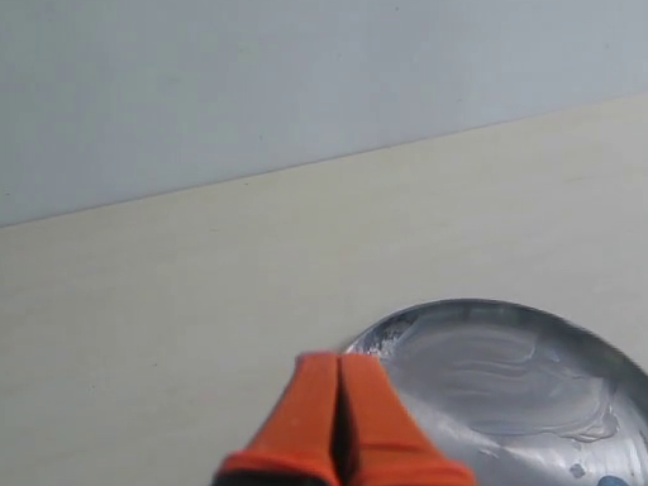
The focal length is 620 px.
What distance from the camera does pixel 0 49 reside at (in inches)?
20.40

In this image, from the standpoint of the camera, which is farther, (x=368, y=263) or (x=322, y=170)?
(x=322, y=170)

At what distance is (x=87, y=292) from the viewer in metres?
0.547

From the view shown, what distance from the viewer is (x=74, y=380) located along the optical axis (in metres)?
0.476

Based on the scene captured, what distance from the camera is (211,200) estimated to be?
65.1 centimetres

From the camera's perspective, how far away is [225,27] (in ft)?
1.889

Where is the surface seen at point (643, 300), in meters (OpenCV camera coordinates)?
(0.278, 0.050, 0.541)

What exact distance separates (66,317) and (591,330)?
435 millimetres

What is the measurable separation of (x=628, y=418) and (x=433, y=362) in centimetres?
14.2

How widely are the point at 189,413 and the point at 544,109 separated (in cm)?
59.0

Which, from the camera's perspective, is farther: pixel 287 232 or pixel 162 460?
pixel 287 232

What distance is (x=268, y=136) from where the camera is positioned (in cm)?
66.6

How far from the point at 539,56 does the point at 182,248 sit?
474 mm

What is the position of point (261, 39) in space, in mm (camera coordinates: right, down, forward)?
(-60, -194, 596)

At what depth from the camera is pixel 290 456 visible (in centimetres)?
8.1

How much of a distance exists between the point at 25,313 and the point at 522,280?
42.8 centimetres

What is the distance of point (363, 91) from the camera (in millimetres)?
675

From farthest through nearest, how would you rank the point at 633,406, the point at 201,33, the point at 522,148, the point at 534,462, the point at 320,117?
the point at 522,148 > the point at 320,117 > the point at 201,33 > the point at 633,406 > the point at 534,462

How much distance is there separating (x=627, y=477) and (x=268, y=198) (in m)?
0.408

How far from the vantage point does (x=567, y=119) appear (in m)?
0.787

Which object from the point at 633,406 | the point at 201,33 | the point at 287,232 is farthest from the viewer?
the point at 287,232

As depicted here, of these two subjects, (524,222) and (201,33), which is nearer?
(201,33)

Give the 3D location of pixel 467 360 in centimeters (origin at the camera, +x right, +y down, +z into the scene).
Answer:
(11.3, 9.2, 48.8)
